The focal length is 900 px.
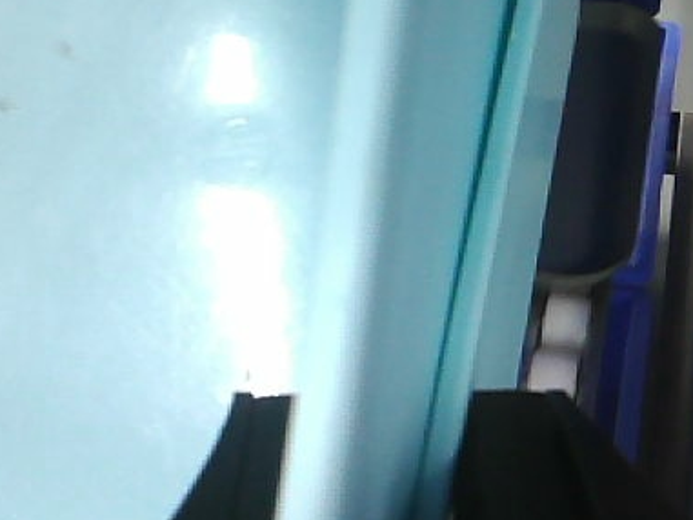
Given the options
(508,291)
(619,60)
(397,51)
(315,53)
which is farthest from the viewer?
(619,60)

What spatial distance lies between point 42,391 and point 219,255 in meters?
0.050

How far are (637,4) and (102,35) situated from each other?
415 mm

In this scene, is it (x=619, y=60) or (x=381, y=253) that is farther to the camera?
(x=619, y=60)

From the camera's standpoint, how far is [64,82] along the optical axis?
0.659 feet

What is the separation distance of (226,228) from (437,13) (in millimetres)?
105

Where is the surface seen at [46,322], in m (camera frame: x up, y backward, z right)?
(-0.013, -0.200, -0.065)

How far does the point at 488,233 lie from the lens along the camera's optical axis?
121mm

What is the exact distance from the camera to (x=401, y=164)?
8.6cm

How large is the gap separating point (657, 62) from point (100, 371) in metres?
0.420

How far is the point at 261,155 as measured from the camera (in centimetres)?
18.7

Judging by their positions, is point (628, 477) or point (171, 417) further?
point (171, 417)

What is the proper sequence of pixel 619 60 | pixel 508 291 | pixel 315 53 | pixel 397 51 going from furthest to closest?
pixel 619 60 → pixel 315 53 → pixel 508 291 → pixel 397 51

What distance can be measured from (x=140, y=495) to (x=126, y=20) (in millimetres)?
101

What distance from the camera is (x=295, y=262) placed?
7.28 inches

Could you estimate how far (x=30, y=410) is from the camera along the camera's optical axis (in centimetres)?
20.1

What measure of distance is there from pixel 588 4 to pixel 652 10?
4.3cm

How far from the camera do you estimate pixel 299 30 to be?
18.4 centimetres

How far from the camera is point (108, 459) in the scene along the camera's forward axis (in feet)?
0.643

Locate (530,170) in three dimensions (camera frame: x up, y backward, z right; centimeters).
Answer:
(1.6, -15.6, 3.2)

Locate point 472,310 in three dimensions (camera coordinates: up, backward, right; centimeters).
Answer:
(-0.7, -11.8, 1.6)

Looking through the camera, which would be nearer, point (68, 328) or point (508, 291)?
point (508, 291)

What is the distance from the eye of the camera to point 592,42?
521 mm
